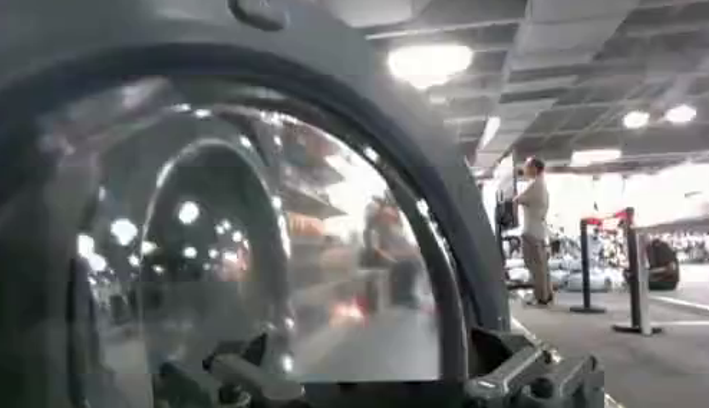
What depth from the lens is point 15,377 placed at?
1.056ft

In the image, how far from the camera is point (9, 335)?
32.1 cm

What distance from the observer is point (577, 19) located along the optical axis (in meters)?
6.97

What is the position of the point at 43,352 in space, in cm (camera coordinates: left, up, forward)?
(22.6, -10.8, 33.5)

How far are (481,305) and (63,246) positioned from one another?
332mm

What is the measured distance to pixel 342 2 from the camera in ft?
20.73

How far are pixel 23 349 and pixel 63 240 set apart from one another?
0.265 ft

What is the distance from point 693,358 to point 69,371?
10.590 ft

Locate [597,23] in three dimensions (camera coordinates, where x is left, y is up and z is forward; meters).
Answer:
(-3.602, 2.658, 7.136)

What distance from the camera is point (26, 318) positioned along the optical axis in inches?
12.93

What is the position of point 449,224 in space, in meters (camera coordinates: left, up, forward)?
(-0.079, -0.018, 0.392)

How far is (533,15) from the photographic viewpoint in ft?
22.46

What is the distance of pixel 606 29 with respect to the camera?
7.30 m

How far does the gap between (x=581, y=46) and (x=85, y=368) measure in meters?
8.94

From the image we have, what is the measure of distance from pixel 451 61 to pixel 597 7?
2.55 metres

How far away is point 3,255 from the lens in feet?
1.04

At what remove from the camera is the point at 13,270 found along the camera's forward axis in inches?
12.70
